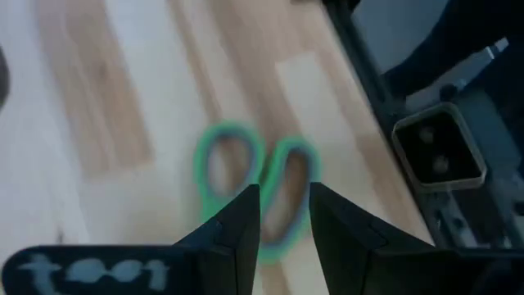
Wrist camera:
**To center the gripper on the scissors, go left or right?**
left

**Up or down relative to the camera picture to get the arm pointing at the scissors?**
up

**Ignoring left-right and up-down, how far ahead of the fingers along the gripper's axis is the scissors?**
1.9 inches

